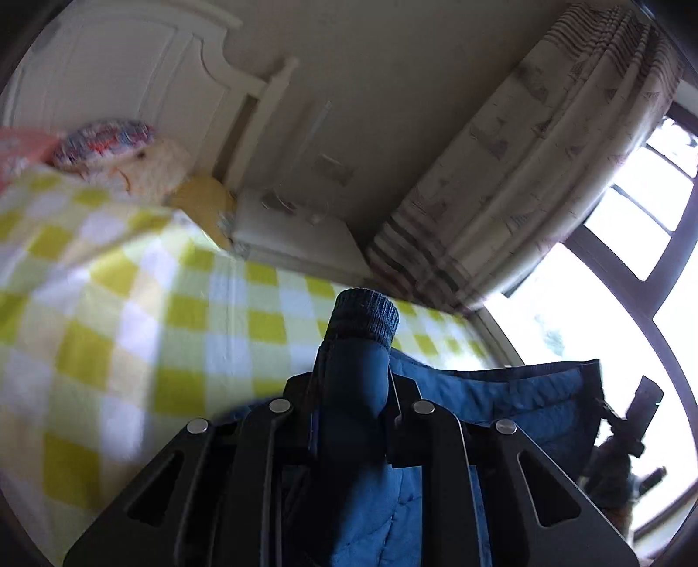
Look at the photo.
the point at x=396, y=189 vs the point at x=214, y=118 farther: point at x=396, y=189
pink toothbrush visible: No.
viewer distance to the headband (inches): No headband visible.
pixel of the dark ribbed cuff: x=361, y=318
